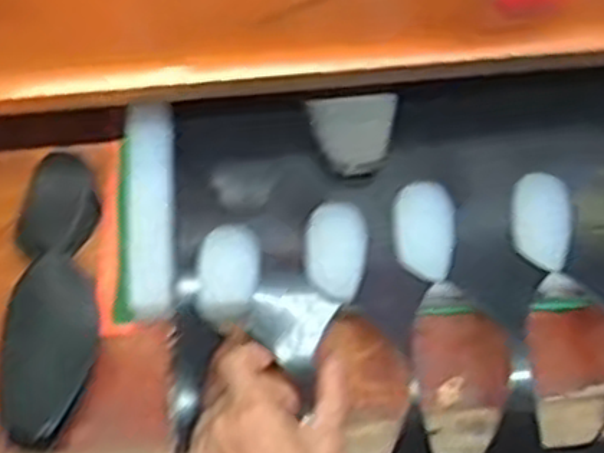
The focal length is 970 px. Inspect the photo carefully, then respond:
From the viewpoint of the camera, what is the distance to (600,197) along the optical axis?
2.486ft

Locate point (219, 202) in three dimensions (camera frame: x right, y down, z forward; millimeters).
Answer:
(-60, -18, 703)

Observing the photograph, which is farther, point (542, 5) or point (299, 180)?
point (299, 180)

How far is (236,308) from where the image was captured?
67.3 cm

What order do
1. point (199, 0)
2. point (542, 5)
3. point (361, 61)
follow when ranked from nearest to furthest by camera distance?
point (542, 5) → point (361, 61) → point (199, 0)

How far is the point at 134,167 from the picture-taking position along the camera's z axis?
0.70 metres

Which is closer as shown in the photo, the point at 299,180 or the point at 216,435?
the point at 216,435

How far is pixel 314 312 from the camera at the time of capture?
675mm

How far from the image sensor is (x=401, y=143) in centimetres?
75.7

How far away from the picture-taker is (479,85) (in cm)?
70.3

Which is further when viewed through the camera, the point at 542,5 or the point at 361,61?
the point at 361,61

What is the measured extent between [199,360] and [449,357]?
0.18 m

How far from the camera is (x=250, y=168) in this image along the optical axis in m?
0.70

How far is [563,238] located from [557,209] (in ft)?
0.07

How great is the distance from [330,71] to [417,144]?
14.5 cm

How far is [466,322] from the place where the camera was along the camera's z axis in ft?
2.27

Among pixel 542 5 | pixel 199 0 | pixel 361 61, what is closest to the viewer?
pixel 542 5

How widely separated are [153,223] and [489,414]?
26.7cm

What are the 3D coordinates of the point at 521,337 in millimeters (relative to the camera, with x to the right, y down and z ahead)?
(153, 77, 677)

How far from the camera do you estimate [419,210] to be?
2.255 feet

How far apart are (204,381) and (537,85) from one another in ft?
1.03

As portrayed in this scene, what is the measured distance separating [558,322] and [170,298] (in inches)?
10.94

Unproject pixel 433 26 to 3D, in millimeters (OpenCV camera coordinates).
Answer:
(97, -148, 718)
